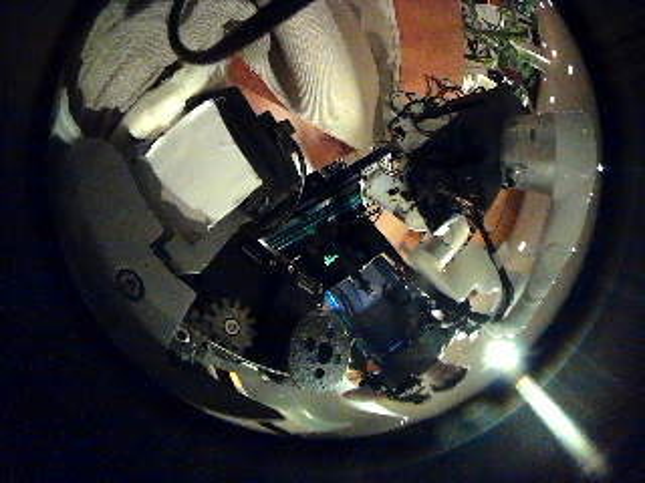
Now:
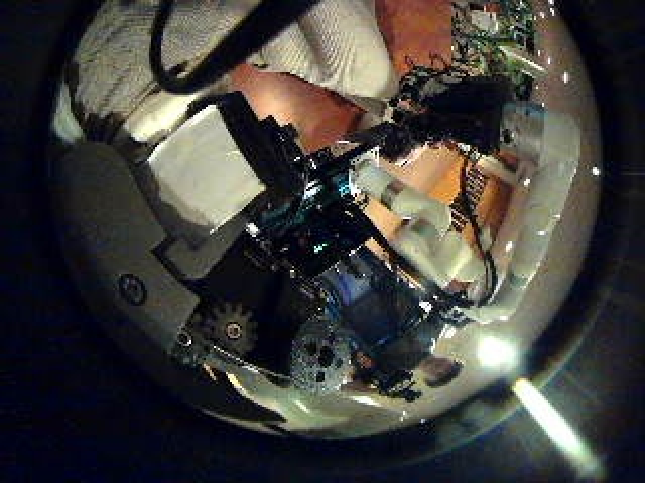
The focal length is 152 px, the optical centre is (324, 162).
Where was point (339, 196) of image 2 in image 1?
[351, 208]
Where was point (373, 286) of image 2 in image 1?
[385, 295]
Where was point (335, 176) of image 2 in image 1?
[346, 187]
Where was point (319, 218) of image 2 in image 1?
[330, 230]
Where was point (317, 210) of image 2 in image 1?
[328, 222]
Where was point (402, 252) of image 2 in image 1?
[415, 267]
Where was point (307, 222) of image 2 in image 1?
[318, 233]
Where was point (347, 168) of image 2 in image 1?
[359, 178]
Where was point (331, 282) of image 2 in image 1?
[342, 289]
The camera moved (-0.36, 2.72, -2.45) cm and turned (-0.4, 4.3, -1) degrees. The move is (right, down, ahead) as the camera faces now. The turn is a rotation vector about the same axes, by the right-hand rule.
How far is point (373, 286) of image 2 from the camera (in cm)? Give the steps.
Same point in image 1: (385, 295)
Lens distortion: too large to triangulate
Depth by eye ~ 63.6 cm
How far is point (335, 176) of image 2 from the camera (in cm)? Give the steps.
Same point in image 1: (346, 187)
Lens distortion: small
With the camera's turn undone = (346, 187) rotated by (0.4, -4.3, 1) degrees = (334, 186)
Parallax in y = 186 - 176 = 10 px
Pixels from centre = 186 - 162 = 24 px
Depth = (focal length * move down - pixels from centre * move ahead) / parallax = (152 * 2.72 - 24 * (-2.45)) / 10 = (413.44 - (-58.8)) / 10 = 472.24 / 10 = 47.2 cm
